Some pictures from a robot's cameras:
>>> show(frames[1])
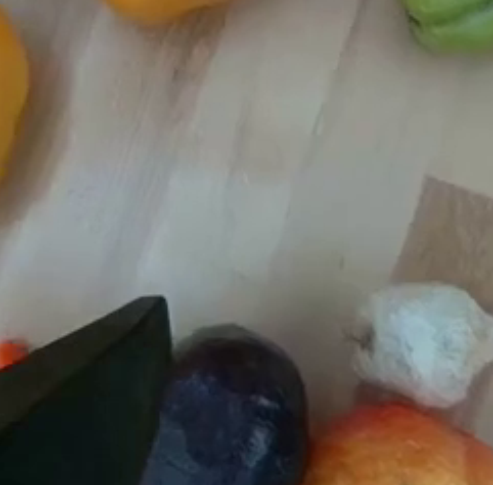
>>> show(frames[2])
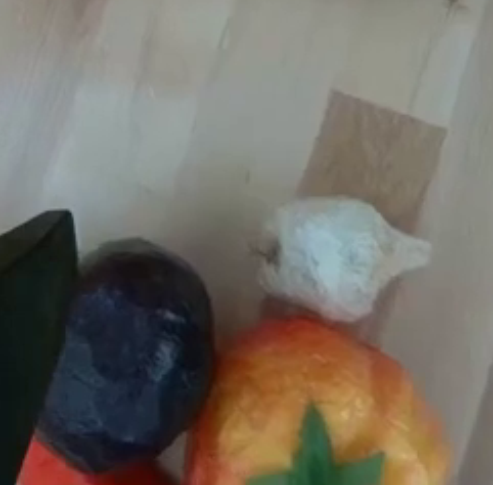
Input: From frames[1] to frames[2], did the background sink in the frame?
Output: No
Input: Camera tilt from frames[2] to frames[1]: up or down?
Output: Up
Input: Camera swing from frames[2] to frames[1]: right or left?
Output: Left
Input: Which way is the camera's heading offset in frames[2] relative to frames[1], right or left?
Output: Right
